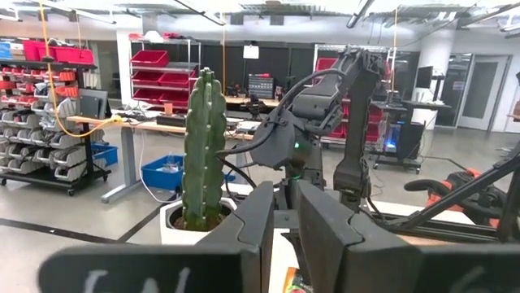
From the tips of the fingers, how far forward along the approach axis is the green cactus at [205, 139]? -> Approx. 26.5 centimetres
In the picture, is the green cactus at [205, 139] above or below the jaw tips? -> Above
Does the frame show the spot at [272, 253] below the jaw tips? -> Yes
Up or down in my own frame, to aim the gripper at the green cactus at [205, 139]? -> Down
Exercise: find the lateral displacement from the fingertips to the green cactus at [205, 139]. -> 9.3 centimetres left
